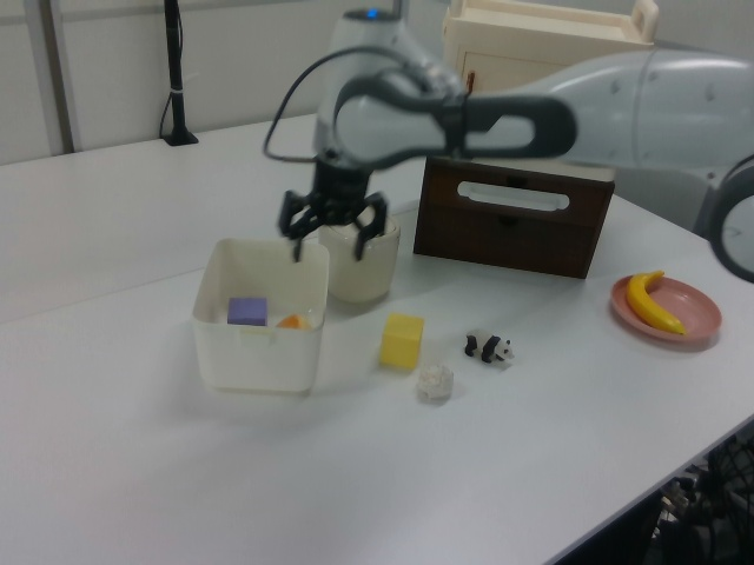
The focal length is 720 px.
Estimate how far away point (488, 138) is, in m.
0.689
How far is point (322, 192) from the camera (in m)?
0.928
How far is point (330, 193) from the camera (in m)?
0.922
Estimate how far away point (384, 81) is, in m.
0.735
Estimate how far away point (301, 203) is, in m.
0.948
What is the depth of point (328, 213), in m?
0.953
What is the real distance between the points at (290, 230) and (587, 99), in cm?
44.3
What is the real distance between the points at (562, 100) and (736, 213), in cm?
18.2
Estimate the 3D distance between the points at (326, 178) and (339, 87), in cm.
12.4
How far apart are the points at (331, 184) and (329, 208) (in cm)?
4.8
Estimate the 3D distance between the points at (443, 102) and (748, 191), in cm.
28.2
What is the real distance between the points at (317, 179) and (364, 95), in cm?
21.6
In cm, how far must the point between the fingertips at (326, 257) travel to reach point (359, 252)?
4.8
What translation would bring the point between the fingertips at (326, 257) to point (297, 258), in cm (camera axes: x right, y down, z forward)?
-3.9, 0.3, -2.9
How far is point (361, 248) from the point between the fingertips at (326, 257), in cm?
5.0
